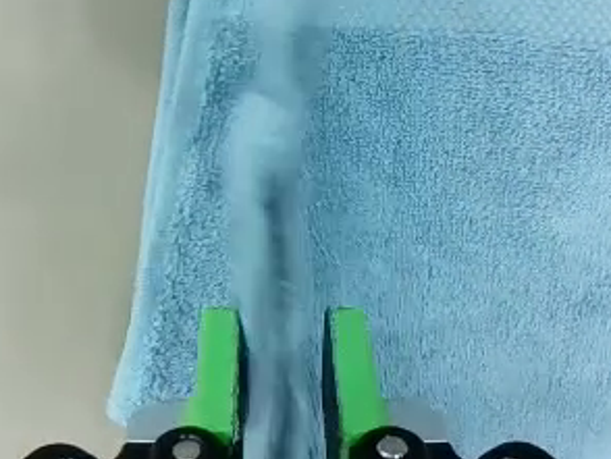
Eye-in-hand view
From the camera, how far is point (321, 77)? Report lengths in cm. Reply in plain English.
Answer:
Relative to the camera, point (321, 77) sits at a depth of 19.7 cm.
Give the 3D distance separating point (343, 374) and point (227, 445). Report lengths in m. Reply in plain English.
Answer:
Point (343, 374) and point (227, 445) sit about 0.025 m from each other.
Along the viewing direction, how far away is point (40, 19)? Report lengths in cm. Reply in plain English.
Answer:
Along the camera's viewing axis, point (40, 19) is 20.3 cm out.
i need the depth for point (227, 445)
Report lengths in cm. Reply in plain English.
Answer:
The distance from the camera to point (227, 445) is 11.0 cm.
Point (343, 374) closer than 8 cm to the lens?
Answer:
No
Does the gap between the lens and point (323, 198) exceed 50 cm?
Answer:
No
